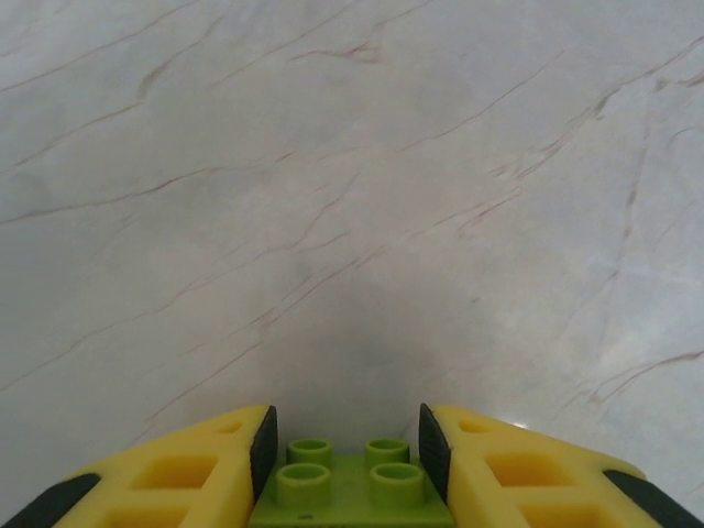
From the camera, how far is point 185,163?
0.101 metres

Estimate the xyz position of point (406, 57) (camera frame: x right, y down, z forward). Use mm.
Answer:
(15, -52, 108)

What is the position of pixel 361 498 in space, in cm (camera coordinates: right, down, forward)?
(0.3, 3.9, 7.2)

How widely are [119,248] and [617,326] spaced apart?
0.120 metres

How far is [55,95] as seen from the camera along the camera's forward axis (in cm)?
10.0

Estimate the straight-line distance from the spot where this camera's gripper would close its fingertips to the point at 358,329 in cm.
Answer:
2.2

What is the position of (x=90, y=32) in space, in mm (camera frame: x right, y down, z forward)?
(-61, -55, 102)

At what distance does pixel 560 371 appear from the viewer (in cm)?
10.3

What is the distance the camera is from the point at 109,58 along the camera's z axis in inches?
3.99

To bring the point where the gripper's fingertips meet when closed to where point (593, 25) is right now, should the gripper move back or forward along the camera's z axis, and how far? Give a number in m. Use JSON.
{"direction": "forward", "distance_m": 0.020}

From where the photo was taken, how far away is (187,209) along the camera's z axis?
0.326 feet

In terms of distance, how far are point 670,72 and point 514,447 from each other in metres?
0.109

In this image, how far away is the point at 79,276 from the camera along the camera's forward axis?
0.096 meters

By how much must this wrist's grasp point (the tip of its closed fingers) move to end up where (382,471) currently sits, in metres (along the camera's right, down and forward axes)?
(0.006, 0.000, -0.019)

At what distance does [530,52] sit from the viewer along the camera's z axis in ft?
0.362

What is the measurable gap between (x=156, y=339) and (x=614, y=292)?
4.32 inches

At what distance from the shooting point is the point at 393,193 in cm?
10.4

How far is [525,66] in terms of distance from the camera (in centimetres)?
11.0

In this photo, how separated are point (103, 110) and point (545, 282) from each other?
0.113 m

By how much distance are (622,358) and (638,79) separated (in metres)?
0.072

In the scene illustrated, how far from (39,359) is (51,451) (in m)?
0.020

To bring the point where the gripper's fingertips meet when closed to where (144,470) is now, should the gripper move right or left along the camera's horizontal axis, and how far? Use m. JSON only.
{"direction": "left", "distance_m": 0.032}
